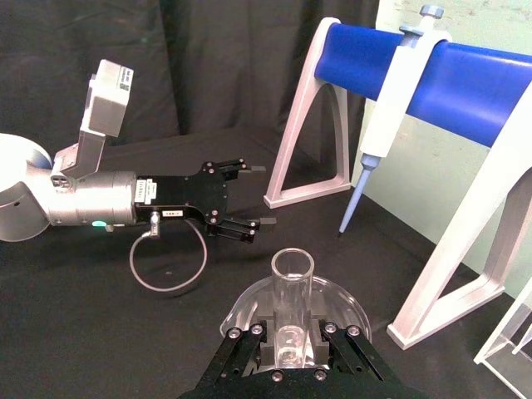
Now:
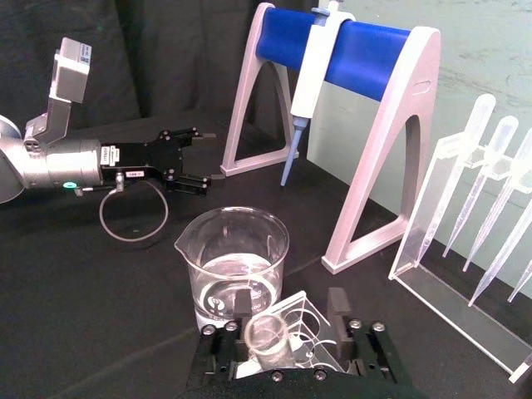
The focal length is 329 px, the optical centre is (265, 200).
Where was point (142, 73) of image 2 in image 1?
[184, 89]
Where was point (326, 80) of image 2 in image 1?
[407, 113]
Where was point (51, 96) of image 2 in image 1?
[82, 128]
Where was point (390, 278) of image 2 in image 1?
[476, 361]
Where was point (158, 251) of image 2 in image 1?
[192, 301]
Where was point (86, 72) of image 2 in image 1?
[124, 102]
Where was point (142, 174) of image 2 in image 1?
[181, 213]
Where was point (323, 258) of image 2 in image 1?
[390, 326]
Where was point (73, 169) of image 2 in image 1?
[104, 208]
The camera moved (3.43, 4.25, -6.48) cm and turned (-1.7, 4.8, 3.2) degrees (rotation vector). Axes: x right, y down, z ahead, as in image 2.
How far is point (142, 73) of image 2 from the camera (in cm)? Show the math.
Match in image 1: (184, 89)
Lens distortion: small
With the camera's turn undone = (184, 89) rotated by (1.7, -4.8, -3.2) degrees = (146, 81)
Shift in y = 81 - 73 = 8 px, too small to triangulate
Depth by eye ≈ 77.0 cm
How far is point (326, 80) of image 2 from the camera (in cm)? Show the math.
Match in image 1: (407, 113)
Lens distortion: small
With the camera's turn undone = (407, 113) rotated by (1.7, -4.8, -3.2) degrees = (371, 98)
Shift in x = 371 - 326 = 45 px
Pixels from centre = 371 - 265 = 106 px
Depth = (focal length × move right - pixels from centre × move ahead) / shift = (329 × 3.43 - 106 × (-6.48)) / 45 = (1128.47 - (-686.88)) / 45 = 1815.35 / 45 = 40.3 cm
